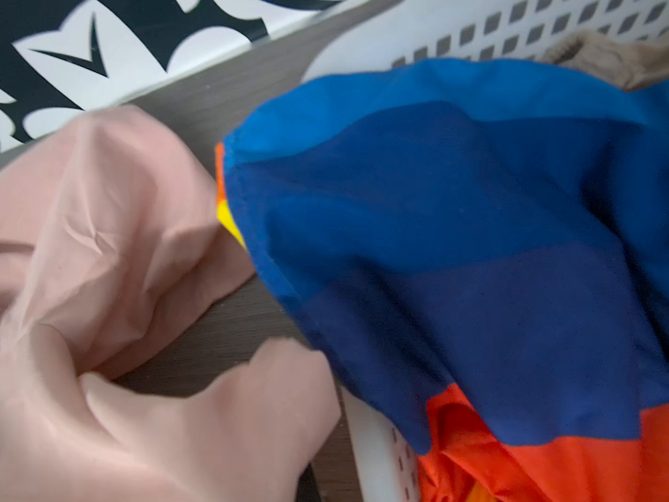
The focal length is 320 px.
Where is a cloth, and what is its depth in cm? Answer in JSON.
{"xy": [497, 225], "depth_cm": 11.8}
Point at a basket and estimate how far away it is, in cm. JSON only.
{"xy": [472, 30], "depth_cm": 14.3}
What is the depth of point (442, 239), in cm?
11.9
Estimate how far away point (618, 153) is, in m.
0.129
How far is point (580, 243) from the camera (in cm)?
11.7
